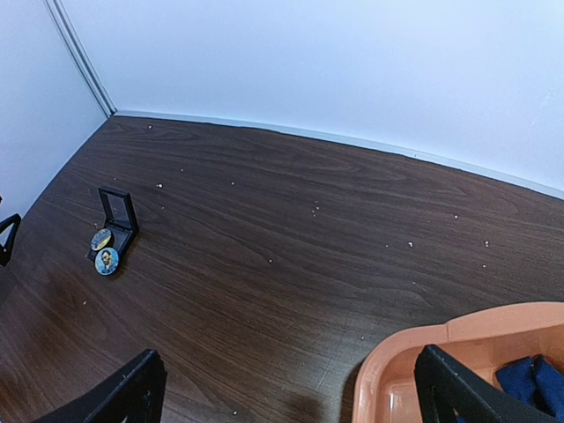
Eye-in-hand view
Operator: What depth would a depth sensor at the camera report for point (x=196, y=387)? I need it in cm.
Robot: 28.9
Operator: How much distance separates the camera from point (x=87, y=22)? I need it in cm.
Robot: 50.5
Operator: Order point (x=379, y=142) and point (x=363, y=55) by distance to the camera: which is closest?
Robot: point (x=363, y=55)
